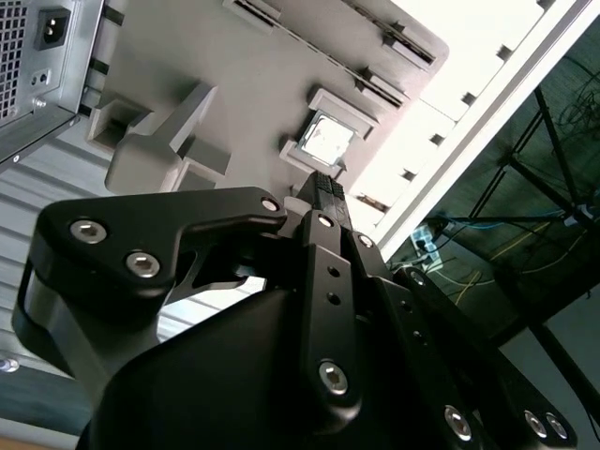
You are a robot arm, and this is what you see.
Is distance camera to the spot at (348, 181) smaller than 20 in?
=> Yes
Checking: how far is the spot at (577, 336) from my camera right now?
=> Approx. 45.7 in
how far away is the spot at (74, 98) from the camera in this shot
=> Approx. 11.4 in
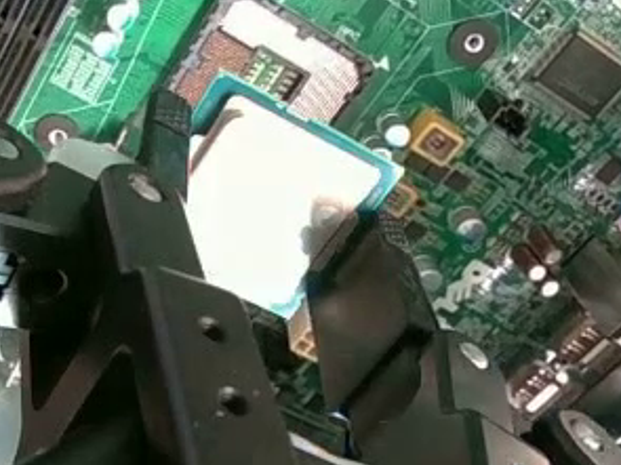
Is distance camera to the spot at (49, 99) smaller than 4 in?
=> No
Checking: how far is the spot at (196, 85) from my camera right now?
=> Approx. 8.0 in
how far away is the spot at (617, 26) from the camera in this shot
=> Approx. 8.3 in
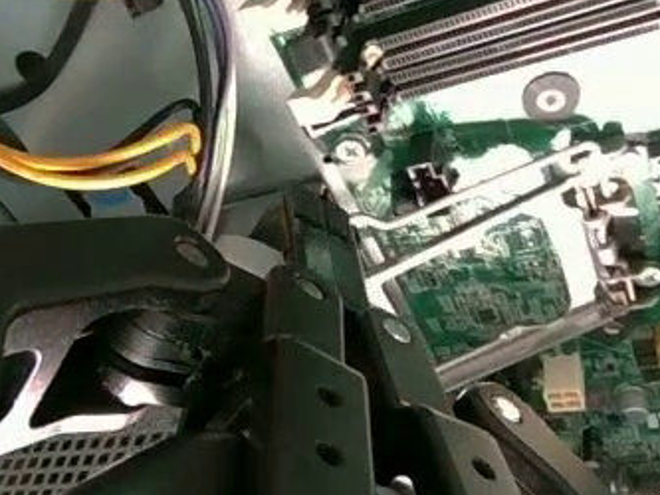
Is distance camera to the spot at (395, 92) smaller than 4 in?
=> No
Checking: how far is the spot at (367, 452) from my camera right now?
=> Approx. 3.5 in
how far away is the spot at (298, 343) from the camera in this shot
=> Approx. 4.0 in
